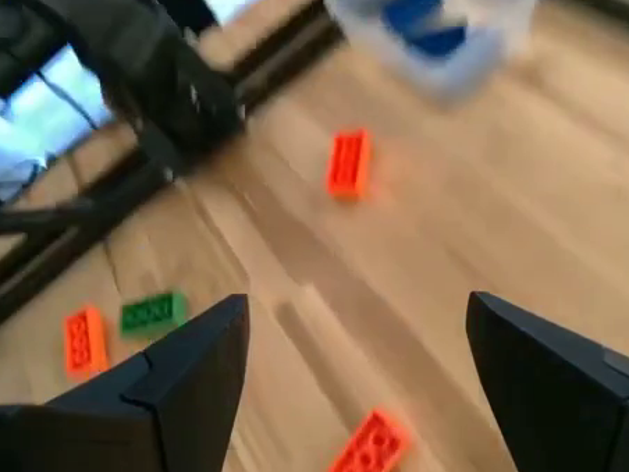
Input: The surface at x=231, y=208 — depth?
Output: 0.492 m from the camera.
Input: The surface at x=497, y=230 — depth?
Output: 0.374 m from the camera.
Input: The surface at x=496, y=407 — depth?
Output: 0.093 m from the camera.
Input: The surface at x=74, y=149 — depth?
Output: 0.641 m from the camera.
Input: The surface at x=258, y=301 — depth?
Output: 0.429 m from the camera.
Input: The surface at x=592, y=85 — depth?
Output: 0.398 m from the camera.
